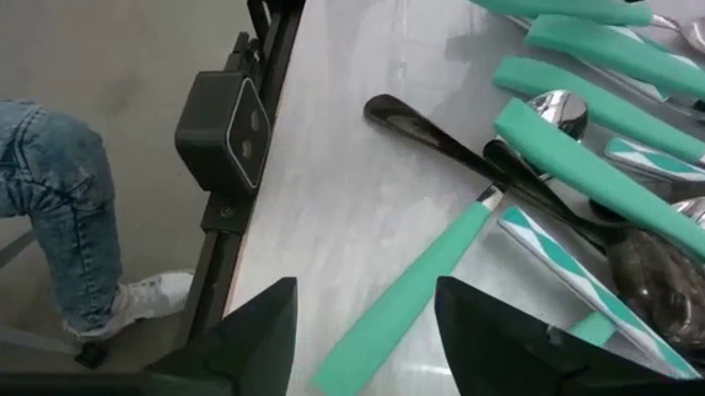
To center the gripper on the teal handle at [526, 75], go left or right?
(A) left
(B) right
B
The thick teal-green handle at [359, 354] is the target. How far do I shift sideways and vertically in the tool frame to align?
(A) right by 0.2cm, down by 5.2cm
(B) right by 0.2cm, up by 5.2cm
A
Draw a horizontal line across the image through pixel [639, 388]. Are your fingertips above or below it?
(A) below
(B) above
B
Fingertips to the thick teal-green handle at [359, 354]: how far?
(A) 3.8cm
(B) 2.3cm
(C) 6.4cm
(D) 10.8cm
C
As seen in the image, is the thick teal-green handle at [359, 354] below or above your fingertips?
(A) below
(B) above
A
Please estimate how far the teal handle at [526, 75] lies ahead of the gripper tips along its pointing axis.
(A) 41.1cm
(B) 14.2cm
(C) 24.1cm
B
